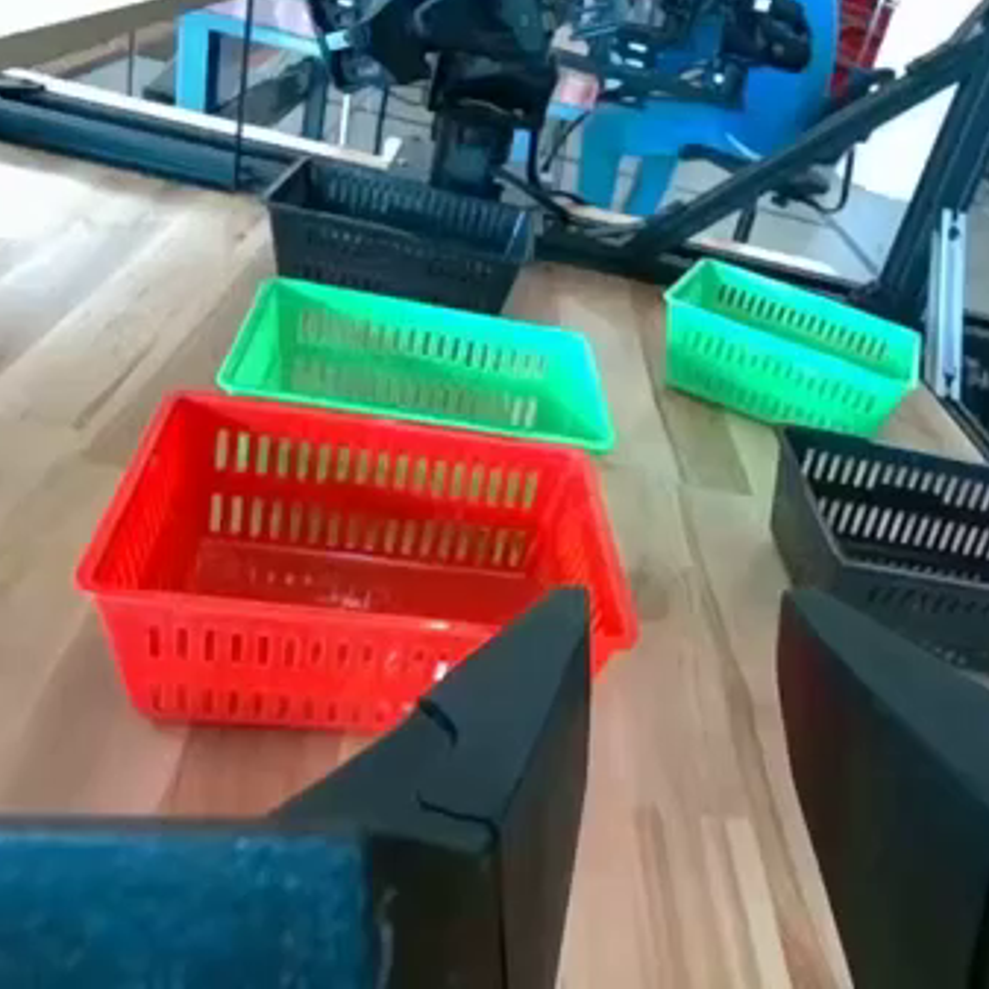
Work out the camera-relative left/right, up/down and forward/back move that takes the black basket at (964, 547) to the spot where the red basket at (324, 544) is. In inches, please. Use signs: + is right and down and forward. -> [-11.5, -0.4, -4.7]
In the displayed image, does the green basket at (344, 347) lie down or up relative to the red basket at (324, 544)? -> up
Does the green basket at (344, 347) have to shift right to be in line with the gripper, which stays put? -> Yes
